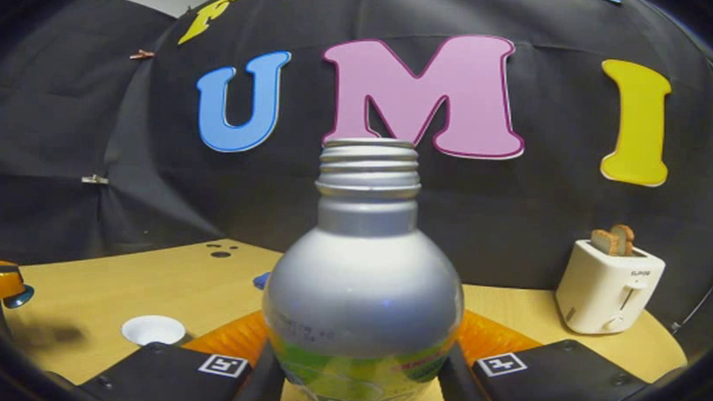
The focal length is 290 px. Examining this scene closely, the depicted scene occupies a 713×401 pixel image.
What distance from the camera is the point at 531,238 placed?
17.86 inches

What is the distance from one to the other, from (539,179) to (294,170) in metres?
0.52

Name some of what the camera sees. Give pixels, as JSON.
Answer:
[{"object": "white toaster", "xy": [608, 285]}, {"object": "water bottle", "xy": [364, 291]}]

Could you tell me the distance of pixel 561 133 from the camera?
394mm

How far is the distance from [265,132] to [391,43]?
373 millimetres

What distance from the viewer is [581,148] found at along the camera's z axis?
0.38 m

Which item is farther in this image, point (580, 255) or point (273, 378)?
point (580, 255)

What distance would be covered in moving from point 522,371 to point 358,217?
0.273 feet

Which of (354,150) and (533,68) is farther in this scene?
(533,68)

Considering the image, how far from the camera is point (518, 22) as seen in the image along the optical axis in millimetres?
374

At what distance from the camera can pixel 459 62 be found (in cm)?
44.4

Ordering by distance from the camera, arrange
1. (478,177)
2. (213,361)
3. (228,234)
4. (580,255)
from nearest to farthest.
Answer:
(213,361) < (580,255) < (478,177) < (228,234)

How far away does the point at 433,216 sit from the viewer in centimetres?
52.4

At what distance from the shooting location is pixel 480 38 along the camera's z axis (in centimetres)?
41.5

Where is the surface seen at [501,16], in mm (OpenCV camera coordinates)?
(301, -444, 385)

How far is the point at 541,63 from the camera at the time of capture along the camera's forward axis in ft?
1.24

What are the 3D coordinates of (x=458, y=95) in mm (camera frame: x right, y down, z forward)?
(192, -228, 459)

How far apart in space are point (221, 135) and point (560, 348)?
0.81m
